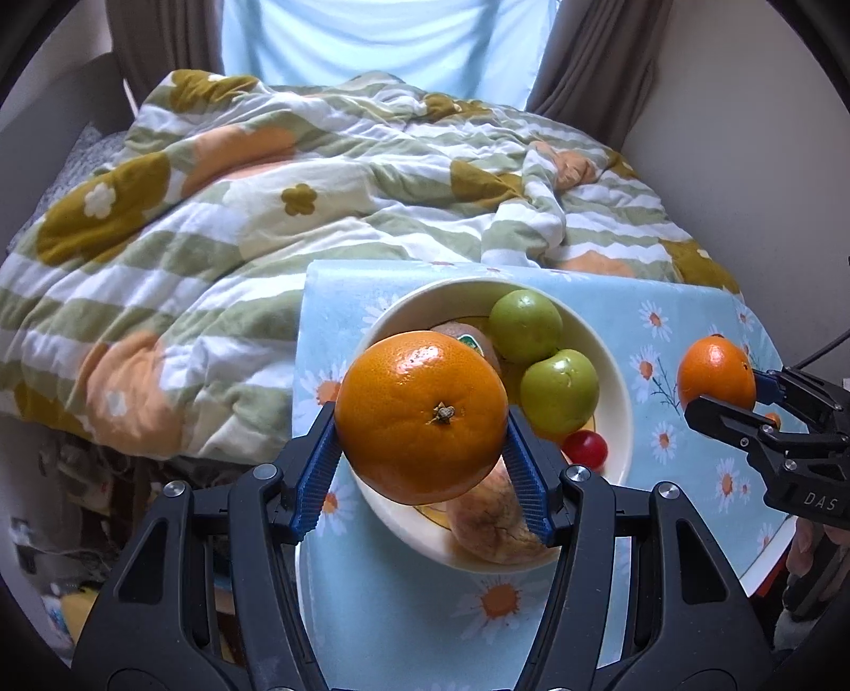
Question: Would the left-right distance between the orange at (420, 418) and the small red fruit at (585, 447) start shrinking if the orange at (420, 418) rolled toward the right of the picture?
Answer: Yes.

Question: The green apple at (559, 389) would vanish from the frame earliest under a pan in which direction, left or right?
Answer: Left.

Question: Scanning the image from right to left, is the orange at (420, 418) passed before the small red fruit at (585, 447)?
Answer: No.

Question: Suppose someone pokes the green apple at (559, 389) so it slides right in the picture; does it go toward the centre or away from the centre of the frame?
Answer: Away from the centre.

